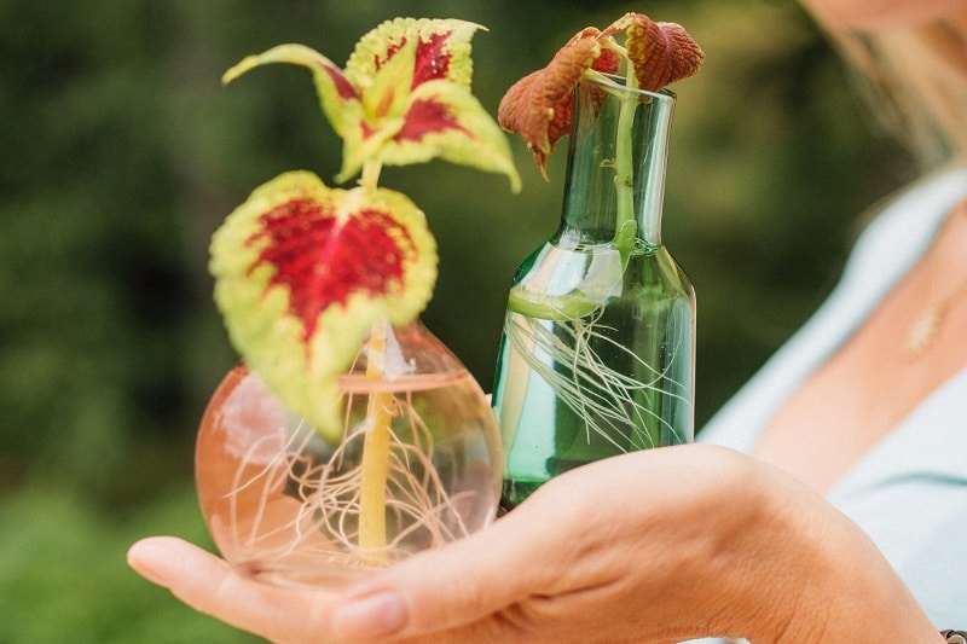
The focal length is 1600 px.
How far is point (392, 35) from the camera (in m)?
0.393
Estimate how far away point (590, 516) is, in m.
0.382
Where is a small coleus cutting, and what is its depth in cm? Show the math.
Location: (363, 228)
Endpoints: (268, 384), (439, 22)
Size in pixels = √((439 − 268)² + (384 − 22)²) = 400 px
Actual size ≈ 9.0 cm
Distance from the camera = focal length × actual size ÷ size in pixels = 1600 × 9.0 ÷ 400 = 36.0 cm
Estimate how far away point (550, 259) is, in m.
0.423
